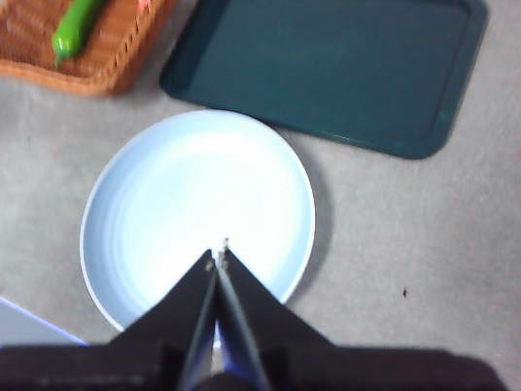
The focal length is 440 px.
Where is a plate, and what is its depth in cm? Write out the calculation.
Pixel: (206, 177)
Opposite edges: (81, 233), (312, 194)
Span in pixels = √((312 - 81)² + (233 - 194)²) = 234 px
Physical span ≈ 20.1 cm
Distance from the camera = focal length × physical span / span in pixels = 440 × 20.1 / 234 = 37.8 cm
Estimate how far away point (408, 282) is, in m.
0.31
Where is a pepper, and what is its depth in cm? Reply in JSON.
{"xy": [70, 36], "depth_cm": 46.6}
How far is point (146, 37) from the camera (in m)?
0.41
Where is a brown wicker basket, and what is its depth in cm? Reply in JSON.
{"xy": [12, 48], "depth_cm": 48.7}
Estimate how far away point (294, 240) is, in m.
0.34
